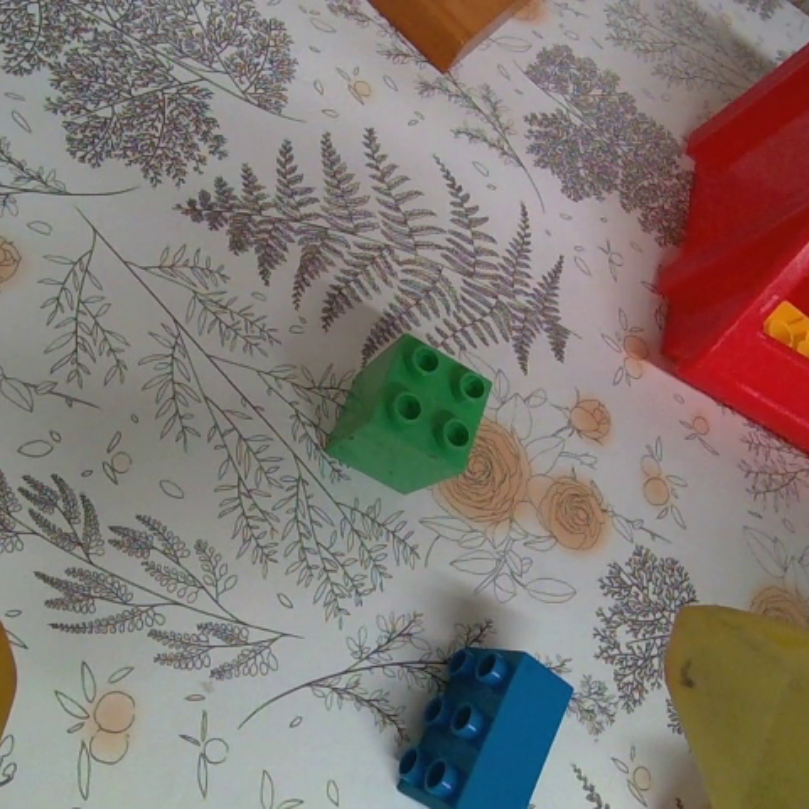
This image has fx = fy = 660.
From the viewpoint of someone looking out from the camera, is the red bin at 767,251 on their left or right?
right

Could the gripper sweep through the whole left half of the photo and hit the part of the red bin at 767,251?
no

